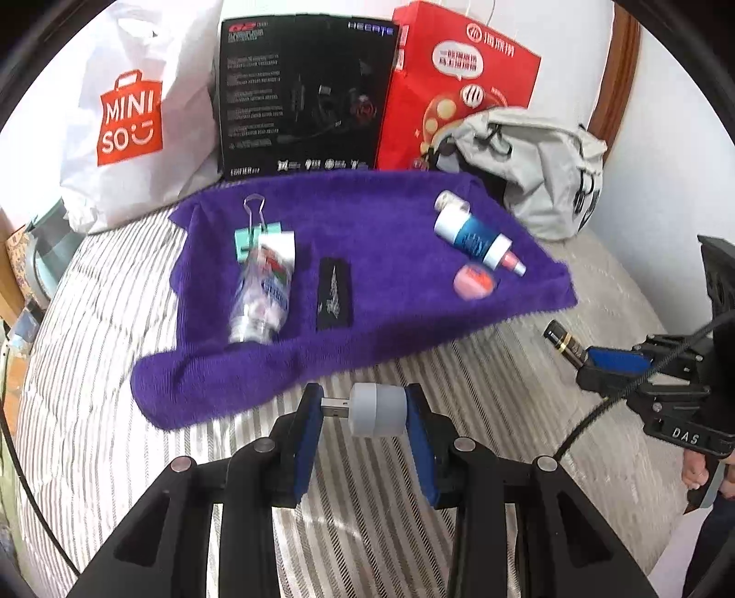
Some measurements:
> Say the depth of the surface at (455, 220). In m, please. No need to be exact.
Approx. 0.25 m
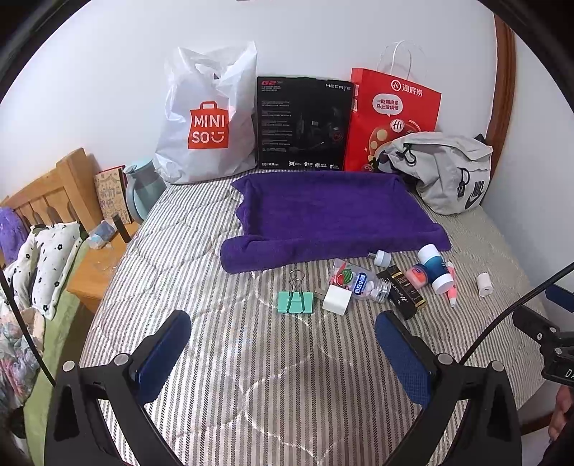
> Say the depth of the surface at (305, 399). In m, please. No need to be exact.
Approx. 0.18 m
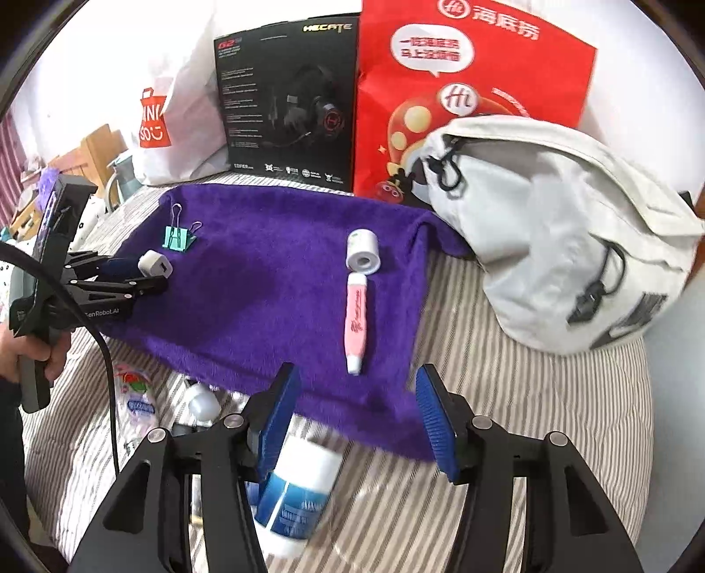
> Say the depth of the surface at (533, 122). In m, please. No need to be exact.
Approx. 0.12 m
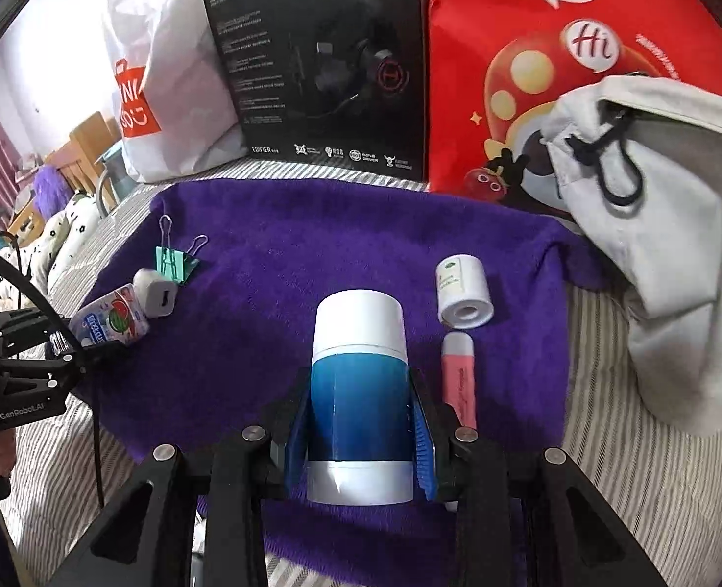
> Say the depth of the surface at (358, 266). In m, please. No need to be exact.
Approx. 0.20 m
